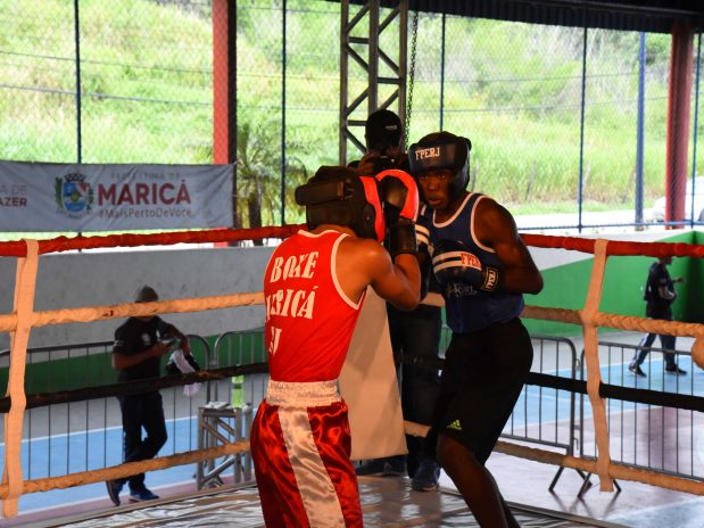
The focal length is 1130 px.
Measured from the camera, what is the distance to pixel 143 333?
7.44 meters

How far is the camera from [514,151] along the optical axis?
20.8 meters

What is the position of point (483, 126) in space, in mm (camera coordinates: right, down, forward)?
(2431, -2526, 20797)

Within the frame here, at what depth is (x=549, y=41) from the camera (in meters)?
22.5

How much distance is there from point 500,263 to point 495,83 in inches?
721

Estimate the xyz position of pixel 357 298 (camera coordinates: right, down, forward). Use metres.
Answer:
(0.02, 0.10, 3.23)

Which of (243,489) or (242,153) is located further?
(242,153)

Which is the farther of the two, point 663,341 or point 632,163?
point 632,163

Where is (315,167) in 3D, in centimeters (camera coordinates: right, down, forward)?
(-61, -160, 1883)

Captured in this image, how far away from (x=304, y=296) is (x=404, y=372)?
206 cm

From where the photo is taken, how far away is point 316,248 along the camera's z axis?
126 inches

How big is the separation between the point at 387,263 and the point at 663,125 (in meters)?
21.3

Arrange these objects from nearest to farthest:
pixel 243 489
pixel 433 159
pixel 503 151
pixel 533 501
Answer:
pixel 433 159 → pixel 243 489 → pixel 533 501 → pixel 503 151

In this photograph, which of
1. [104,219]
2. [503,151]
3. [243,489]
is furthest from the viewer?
[503,151]

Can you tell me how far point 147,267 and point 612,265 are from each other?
7.57 metres

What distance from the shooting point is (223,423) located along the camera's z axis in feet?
23.8

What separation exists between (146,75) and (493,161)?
6690 mm

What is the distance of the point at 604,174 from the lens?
71.1 ft

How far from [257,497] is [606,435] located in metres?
1.52

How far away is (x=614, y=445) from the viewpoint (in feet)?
29.6

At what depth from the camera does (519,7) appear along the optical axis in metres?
15.5

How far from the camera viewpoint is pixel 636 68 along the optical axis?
2274 cm

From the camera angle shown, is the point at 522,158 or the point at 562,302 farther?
the point at 522,158
